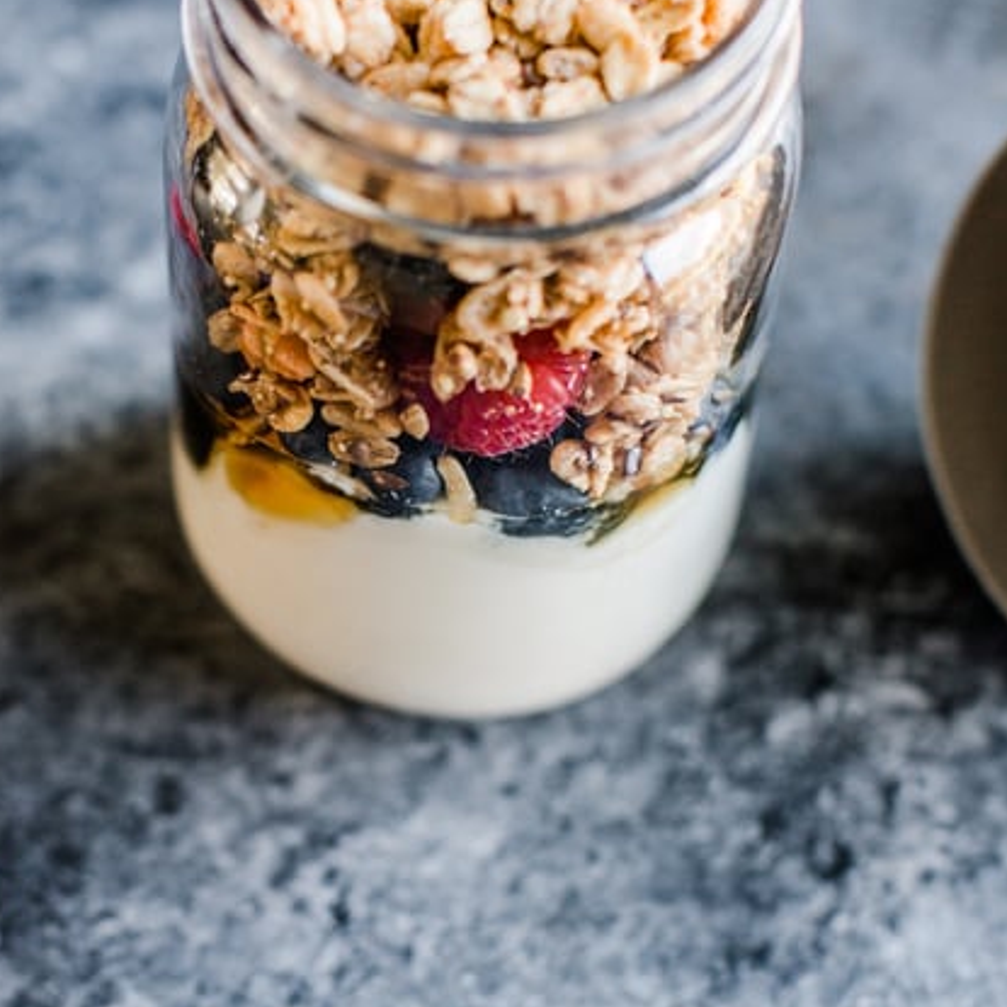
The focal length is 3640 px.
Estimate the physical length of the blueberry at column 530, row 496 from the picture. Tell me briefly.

1.8 centimeters end to end.

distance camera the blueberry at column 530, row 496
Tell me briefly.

47.0 centimeters or so.

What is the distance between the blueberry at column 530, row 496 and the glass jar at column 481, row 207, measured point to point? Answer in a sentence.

It comes to 4.8 centimeters.

